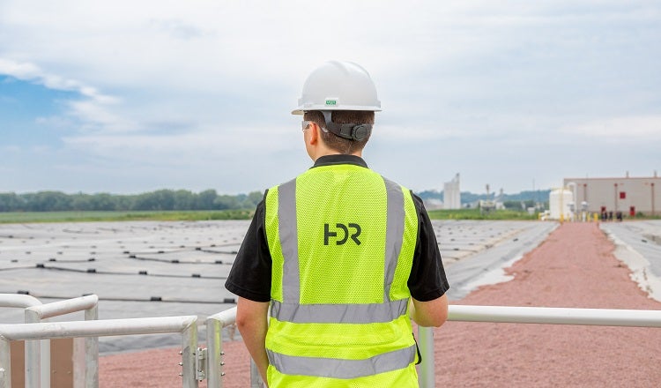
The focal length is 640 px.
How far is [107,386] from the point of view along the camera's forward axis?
6469mm

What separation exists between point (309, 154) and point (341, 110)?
0.61 ft

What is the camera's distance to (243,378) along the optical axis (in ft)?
21.4

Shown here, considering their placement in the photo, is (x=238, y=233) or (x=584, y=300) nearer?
(x=584, y=300)

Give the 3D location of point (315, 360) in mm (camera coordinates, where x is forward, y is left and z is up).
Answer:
(2021, 46, -527)

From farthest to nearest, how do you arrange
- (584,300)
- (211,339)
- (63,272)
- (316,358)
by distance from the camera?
(63,272), (584,300), (211,339), (316,358)

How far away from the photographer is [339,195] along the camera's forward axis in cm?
202

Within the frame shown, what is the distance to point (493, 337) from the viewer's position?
831cm

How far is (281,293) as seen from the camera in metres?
2.07

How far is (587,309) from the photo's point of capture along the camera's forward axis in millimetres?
2705

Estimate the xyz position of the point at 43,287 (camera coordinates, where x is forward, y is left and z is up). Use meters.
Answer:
(15.16, 6.83, -2.21)

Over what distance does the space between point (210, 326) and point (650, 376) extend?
18.6 feet

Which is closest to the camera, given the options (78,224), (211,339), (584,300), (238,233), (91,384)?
(211,339)

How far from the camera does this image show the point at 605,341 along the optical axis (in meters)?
7.96

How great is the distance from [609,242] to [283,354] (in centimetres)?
2878

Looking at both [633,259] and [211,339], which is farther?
[633,259]

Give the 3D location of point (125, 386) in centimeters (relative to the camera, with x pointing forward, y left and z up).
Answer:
(643, 207, -194)

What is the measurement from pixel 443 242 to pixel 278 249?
28.9 metres

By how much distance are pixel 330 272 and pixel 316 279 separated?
48 millimetres

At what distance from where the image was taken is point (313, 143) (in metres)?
2.15

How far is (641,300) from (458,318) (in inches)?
440

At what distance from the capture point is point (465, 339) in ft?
27.0

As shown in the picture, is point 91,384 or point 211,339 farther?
point 91,384
